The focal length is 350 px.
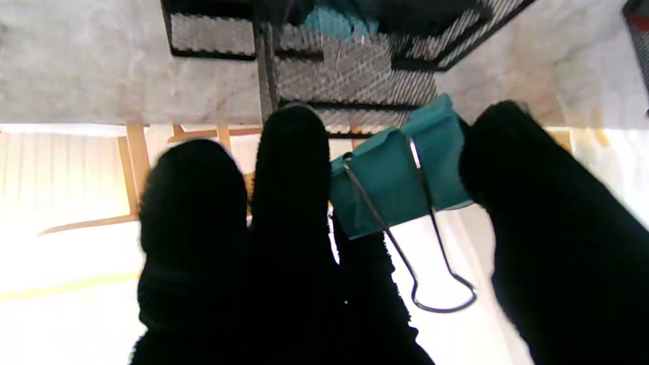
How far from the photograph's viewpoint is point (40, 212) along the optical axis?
353mm

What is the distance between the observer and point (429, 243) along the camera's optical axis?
44.1 cm

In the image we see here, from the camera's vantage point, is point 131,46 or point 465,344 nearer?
point 131,46

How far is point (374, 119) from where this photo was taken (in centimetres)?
21.5

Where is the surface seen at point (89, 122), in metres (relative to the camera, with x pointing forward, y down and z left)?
(0.391, -0.064, 0.252)

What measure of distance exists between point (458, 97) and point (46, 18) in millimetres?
408

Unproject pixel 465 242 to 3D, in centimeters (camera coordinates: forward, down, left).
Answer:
(46.1, 8.2, -19.2)

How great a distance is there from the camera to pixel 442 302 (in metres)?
0.410

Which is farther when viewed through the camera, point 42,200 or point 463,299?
point 463,299

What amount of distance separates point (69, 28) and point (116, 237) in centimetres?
19.7

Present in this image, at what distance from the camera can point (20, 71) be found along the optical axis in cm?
28.9

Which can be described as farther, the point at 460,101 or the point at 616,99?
the point at 616,99

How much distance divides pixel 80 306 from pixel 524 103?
58.6cm

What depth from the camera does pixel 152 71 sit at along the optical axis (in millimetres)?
309

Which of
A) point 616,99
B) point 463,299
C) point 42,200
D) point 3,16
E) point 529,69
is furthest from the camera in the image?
point 616,99

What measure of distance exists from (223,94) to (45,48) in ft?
0.460

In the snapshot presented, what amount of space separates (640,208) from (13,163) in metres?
0.972

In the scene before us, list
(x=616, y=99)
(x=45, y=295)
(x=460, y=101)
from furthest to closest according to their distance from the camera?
1. (x=616, y=99)
2. (x=460, y=101)
3. (x=45, y=295)

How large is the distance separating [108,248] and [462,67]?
1.331 feet

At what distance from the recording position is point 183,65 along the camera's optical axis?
30.5 centimetres

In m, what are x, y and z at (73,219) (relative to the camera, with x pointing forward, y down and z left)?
(0.357, 0.037, 0.249)

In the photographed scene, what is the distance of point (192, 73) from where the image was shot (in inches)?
12.61

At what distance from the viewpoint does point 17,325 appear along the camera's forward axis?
0.310 meters
